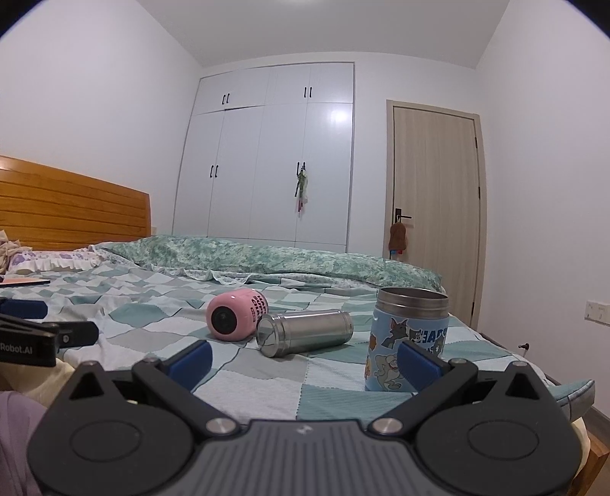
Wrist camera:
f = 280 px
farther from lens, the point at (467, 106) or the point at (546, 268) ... point at (467, 106)
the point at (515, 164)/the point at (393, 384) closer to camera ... point at (393, 384)
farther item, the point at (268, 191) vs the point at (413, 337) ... point at (268, 191)
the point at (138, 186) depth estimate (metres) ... 2.06
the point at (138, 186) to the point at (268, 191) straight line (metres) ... 1.19
